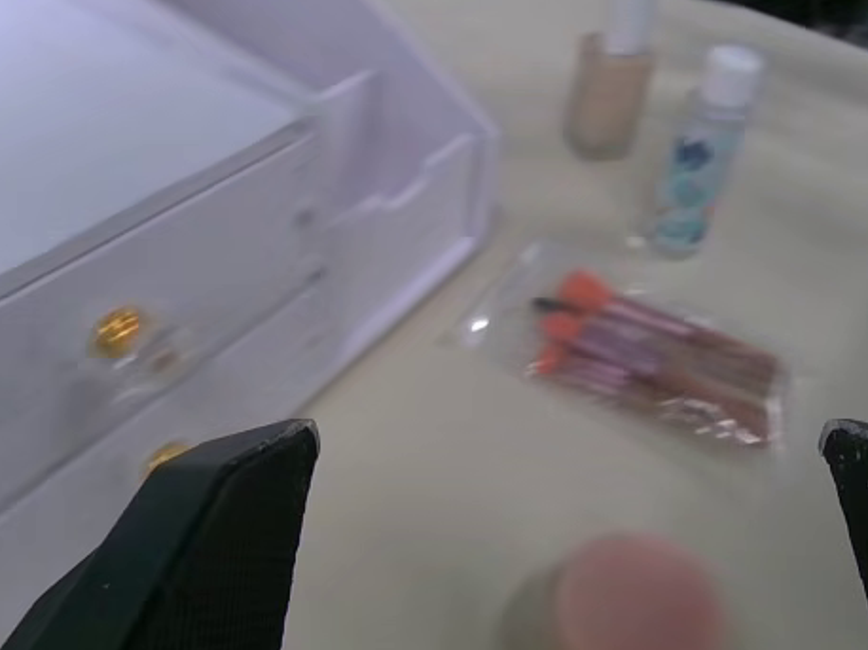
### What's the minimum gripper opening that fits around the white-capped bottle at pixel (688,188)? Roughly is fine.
Around 3 cm, I'd say.

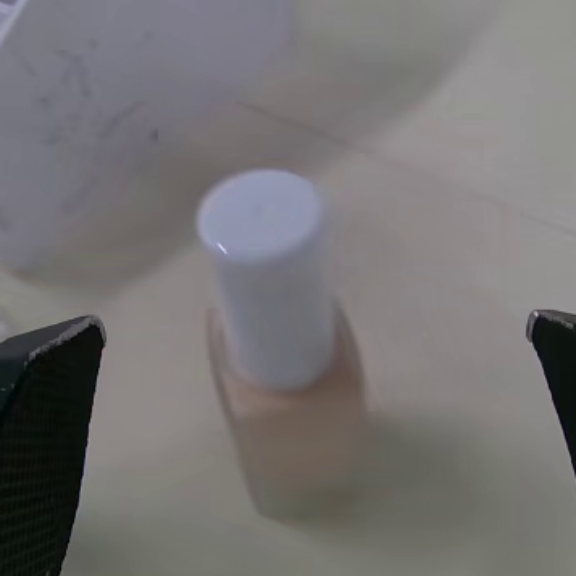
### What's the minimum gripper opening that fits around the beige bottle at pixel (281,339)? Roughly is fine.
Around 3 cm, I'd say.

